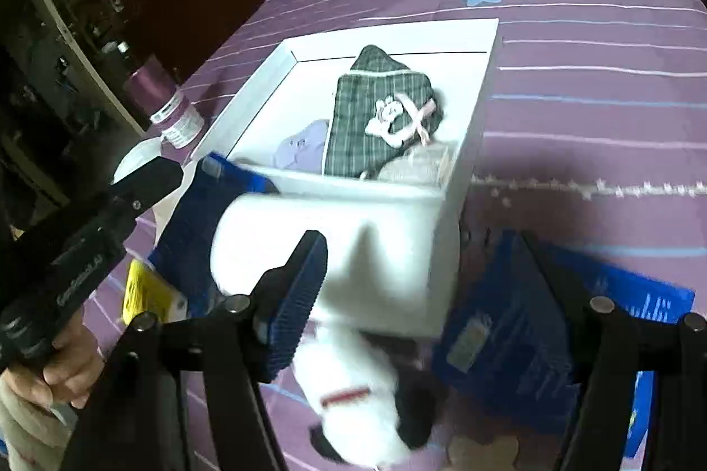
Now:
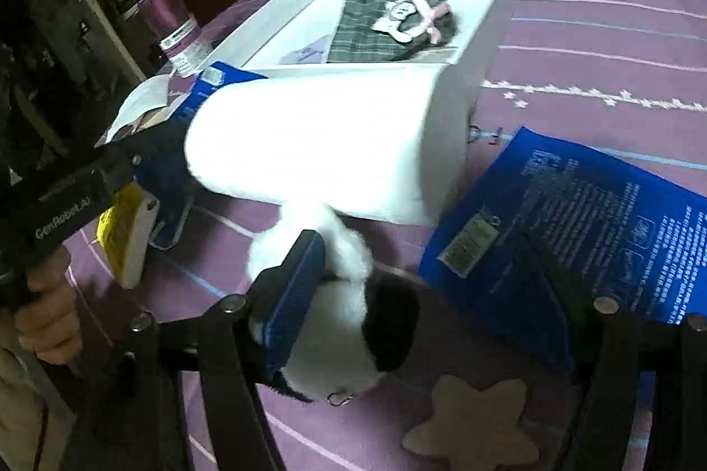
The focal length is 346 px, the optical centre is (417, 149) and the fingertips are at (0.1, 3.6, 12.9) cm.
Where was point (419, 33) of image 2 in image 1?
[409, 135]
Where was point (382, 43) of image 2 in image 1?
[375, 146]
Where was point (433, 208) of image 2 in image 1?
[438, 324]
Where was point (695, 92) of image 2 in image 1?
[667, 171]
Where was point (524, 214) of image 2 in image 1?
[510, 314]
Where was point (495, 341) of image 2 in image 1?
[493, 412]
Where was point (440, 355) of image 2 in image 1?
[452, 423]
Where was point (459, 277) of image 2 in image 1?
[462, 372]
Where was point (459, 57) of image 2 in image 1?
[448, 183]
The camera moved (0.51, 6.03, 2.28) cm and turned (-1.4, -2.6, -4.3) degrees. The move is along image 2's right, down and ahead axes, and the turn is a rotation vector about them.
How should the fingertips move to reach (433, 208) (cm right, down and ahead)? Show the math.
In image 1: (438, 324)
Lens distortion: too large to triangulate
Depth by eye ≈ 13.7 cm
Right of the camera = (x - centre x) × depth / focal length = (433 - 417) × 13.7 / 346 = 0.6 cm
Down from the camera = (y - centre y) × depth / focal length = (208 - 149) × 13.7 / 346 = 2.3 cm
From the fingertips = (right, down, depth) - fingertips = (0.6, 2.3, 13.7) - (0.1, 3.6, 12.9) = (0.5, -1.3, 0.8) cm
Would closing now pinch that exact spot? maybe
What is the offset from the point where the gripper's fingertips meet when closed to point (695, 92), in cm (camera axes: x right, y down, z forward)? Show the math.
In image 1: (667, 171)
Lens distortion: too large to triangulate
Depth by eye ≈ 16.2 cm
Right of the camera ≈ 17.4 cm
Down from the camera ≈ -3.6 cm
From the fingertips = (right, down, depth) - fingertips = (17.4, -3.6, 16.2) - (0.1, 3.6, 12.9) = (17.3, -7.2, 3.3) cm
Would closing now pinch that exact spot? no
